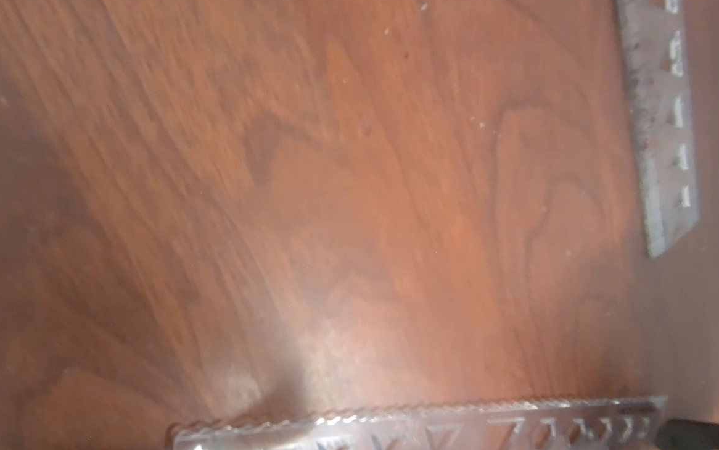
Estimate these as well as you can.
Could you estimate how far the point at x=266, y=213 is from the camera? Around 9.5 centimeters.
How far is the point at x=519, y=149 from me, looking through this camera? 13.8 centimeters or so.
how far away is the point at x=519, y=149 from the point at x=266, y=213 About 8.2 centimeters.
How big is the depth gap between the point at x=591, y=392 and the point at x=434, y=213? Close to 5.2 centimeters.
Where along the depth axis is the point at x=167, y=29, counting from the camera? It's roughly 7.9 centimeters from the lens.
